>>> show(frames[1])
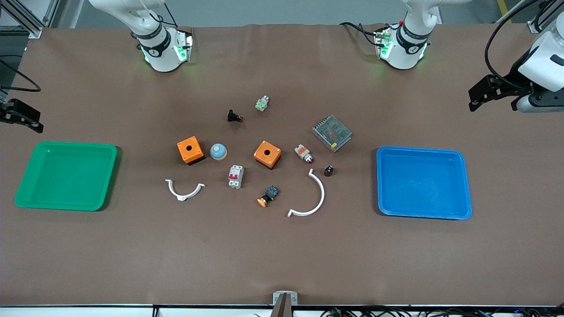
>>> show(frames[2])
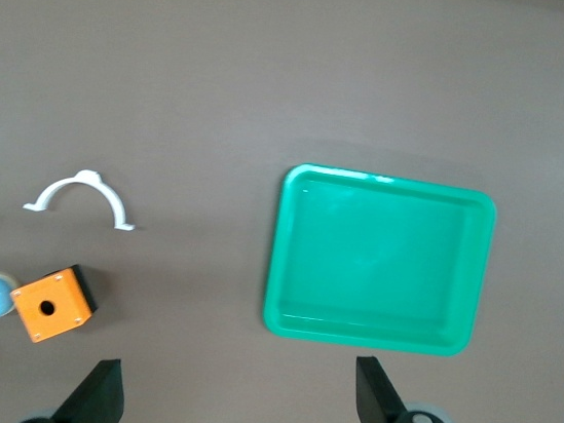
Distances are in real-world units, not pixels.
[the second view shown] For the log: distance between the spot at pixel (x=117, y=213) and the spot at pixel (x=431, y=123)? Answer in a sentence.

The straight-line distance between the spot at pixel (x=117, y=213) and the spot at pixel (x=431, y=123) is 49.3 centimetres.

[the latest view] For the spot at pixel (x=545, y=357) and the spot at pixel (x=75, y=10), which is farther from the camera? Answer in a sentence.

Between the spot at pixel (x=545, y=357) and the spot at pixel (x=75, y=10), the one lying at greater depth is the spot at pixel (x=545, y=357).

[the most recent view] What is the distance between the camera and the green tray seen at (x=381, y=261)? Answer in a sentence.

The distance between the lens and the green tray seen at (x=381, y=261) is 63.4 centimetres.

